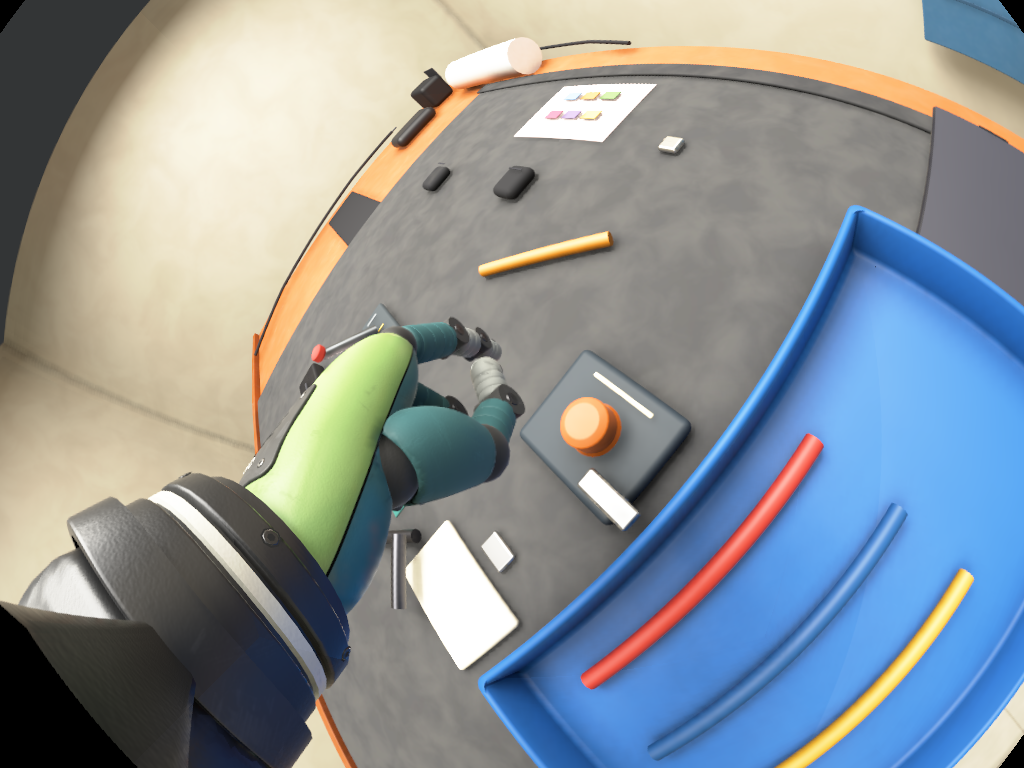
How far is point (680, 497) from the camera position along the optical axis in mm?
194

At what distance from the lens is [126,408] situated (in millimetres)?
1678

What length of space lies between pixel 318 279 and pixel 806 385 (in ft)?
3.840

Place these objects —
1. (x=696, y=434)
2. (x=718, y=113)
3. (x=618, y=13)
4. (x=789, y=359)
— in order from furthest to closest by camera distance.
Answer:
(x=618, y=13) > (x=718, y=113) > (x=696, y=434) > (x=789, y=359)

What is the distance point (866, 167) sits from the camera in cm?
20.4

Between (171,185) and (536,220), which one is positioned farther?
(171,185)

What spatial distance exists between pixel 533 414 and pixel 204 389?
2.901 meters

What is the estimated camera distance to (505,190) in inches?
18.82

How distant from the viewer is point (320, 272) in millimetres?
1019

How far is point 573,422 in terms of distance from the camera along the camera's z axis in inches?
10.68

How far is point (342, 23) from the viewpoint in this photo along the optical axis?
135.9 centimetres

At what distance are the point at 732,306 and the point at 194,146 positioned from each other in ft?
8.740

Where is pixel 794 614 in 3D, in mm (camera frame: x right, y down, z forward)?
(180, 147, 157)

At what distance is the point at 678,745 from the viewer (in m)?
0.147

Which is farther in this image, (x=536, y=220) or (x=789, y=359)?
(x=536, y=220)

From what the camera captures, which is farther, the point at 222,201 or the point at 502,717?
the point at 222,201

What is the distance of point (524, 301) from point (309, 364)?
21.96 inches

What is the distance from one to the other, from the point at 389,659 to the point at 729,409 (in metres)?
0.438

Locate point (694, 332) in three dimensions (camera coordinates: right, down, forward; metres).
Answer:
(0.150, -0.042, 0.280)

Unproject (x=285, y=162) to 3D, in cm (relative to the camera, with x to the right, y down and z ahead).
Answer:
(-140.1, -137.0, 173.1)

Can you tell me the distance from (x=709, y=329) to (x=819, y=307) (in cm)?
9.7

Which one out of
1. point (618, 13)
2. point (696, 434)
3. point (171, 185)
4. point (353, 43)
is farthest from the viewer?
point (353, 43)

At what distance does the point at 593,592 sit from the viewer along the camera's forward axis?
20.2 centimetres
